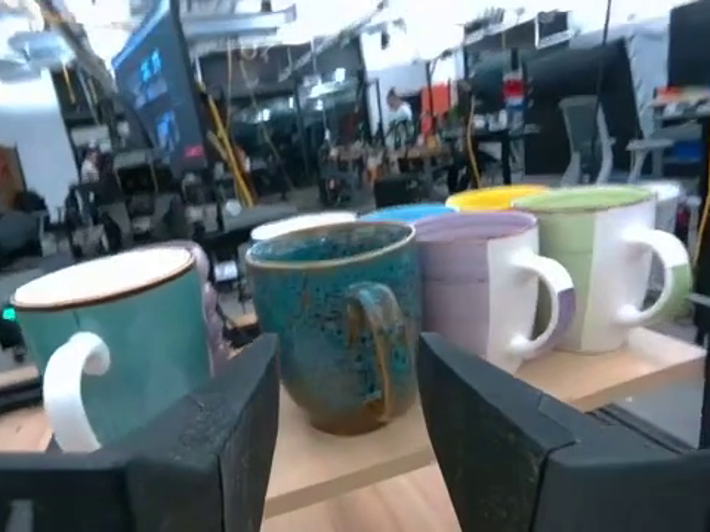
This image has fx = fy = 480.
1. Length of the straight line joining pixel (605, 229) and pixel (206, 36)? Give it in metres.
4.475 m.
2. Estimate depth: pixel (645, 71). Give it in metres.
3.618 m.
3. Need to know the nearer one: pixel (605, 229) or pixel (343, 340).
Pixel (343, 340).
